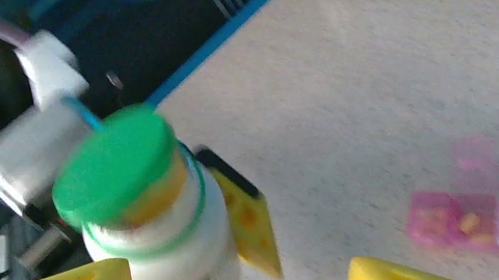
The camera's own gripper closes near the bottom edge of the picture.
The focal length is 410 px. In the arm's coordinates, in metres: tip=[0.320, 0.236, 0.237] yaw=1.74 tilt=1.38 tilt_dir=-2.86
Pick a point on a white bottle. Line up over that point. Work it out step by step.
White bottle: at (174, 242)
Spot straight below the gripper: below the picture
Error right in the picture ≈ -0.026 m
Error up in the picture ≈ 0.023 m
Picture right, in the arm's axes = (cos(yaw), sin(yaw)) = (cos(1.74), sin(1.74)) = (-0.168, 0.986)
Picture up, in the arm's axes = (-sin(yaw), cos(yaw)) = (-0.986, -0.168)
Move = error right · picture right + error up · picture up = -0.026 · (-0.168, 0.986) + 0.023 · (-0.986, -0.168) = (-0.018, -0.029) m
Target = tip + move = (0.320, 0.236) + (-0.018, -0.029) = (0.302, 0.207) m
Distance to move = √((-0.018)² + (-0.029)²) = 0.034 m
Already lined up (within 0.02 m)? 0.034 ≥ 0.02, so no
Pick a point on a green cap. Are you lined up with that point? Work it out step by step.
Green cap: at (114, 165)
Spot straight below the gripper: below the picture
Error right in the picture ≈ -0.025 m
Error up in the picture ≈ 0.030 m
Picture right, in the arm's axes = (cos(yaw), sin(yaw)) = (cos(1.74), sin(1.74)) = (-0.168, 0.986)
Picture up, in the arm's axes = (-sin(yaw), cos(yaw)) = (-0.986, -0.168)
Move = error right · picture right + error up · picture up = -0.025 · (-0.168, 0.986) + 0.030 · (-0.986, -0.168) = (-0.025, -0.030) m
Target = tip + move = (0.320, 0.236) + (-0.025, -0.030) = (0.295, 0.206) m
Distance to move = √((-0.025)² + (-0.030)²) = 0.039 m
Lined up (within 0.02 m)? 0.039 ≥ 0.02, so no
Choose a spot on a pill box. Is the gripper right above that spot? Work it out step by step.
Pill box: at (480, 222)
Spot straight below the gripper: below the picture
Error right in the picture ≈ 0.072 m
Error up in the picture ≈ 0.122 m
Picture right, in the arm's axes = (cos(yaw), sin(yaw)) = (cos(1.74), sin(1.74)) = (-0.168, 0.986)
Picture up, in the arm's axes = (-sin(yaw), cos(yaw)) = (-0.986, -0.168)
Move = error right · picture right + error up · picture up = 0.072 · (-0.168, 0.986) + 0.122 · (-0.986, -0.168) = (-0.132, 0.050) m
Target = tip + move = (0.320, 0.236) + (-0.132, 0.050) = (0.188, 0.286) m
Distance to move = √((-0.132)² + 0.050²) = 0.141 m
Lined up (within 0.02 m)? 0.141 ≥ 0.02, so no
